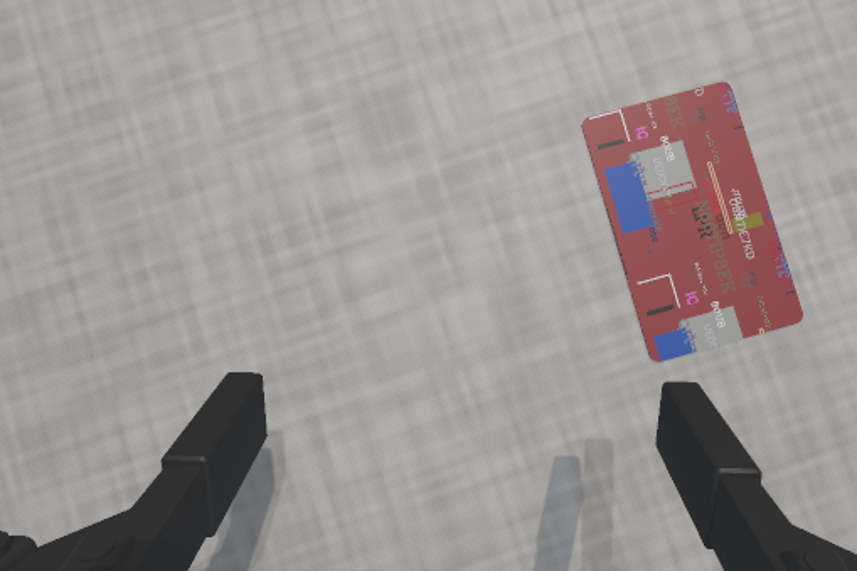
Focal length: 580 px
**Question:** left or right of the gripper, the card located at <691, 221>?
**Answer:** right

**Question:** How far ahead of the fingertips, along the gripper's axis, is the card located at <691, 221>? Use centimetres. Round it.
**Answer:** 8 centimetres

